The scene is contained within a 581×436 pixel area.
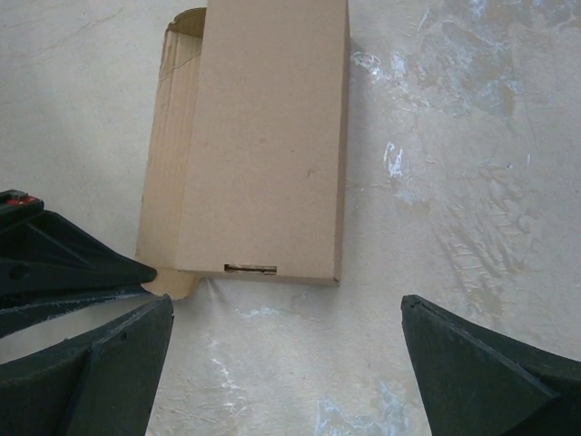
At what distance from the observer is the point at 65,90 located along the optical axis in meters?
0.331

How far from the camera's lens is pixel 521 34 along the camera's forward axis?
0.878 ft

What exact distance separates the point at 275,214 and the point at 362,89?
12.4cm

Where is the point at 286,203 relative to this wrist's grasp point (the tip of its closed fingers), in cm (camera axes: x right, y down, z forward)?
(-0.1, -4.5, 7.4)

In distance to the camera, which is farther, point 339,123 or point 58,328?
point 58,328

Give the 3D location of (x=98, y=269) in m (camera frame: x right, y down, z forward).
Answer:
(-0.115, 0.031, 0.235)

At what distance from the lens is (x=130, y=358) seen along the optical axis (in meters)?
0.107

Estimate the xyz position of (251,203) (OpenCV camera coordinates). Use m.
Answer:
(-0.022, -0.008, 0.224)

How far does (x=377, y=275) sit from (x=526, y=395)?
0.604ft

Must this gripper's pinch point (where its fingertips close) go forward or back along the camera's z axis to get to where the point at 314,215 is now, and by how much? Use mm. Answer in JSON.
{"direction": "forward", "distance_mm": 69}

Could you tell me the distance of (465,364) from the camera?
94mm

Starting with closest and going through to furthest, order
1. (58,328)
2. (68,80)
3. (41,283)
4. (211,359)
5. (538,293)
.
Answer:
(41,283), (538,293), (211,359), (58,328), (68,80)

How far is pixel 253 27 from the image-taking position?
24.7 centimetres

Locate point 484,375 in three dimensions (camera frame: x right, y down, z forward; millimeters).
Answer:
(42, 34, 85)

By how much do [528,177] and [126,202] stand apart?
0.280 meters

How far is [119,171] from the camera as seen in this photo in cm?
30.5

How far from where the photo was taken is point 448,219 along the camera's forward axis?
25.2 cm

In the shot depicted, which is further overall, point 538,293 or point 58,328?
point 58,328

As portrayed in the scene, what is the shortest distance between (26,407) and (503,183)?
0.264 metres

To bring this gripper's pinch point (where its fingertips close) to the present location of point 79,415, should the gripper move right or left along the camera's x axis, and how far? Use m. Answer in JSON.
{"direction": "left", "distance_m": 0.043}

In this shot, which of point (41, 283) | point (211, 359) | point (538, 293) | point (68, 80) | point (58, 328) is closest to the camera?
point (41, 283)

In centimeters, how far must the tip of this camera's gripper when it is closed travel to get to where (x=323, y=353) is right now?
11.6

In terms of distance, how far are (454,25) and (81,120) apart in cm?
29.6

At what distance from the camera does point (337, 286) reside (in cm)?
25.5

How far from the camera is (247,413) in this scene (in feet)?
0.820

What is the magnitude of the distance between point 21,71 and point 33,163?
9.1 cm

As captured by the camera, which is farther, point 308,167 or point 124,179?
point 124,179
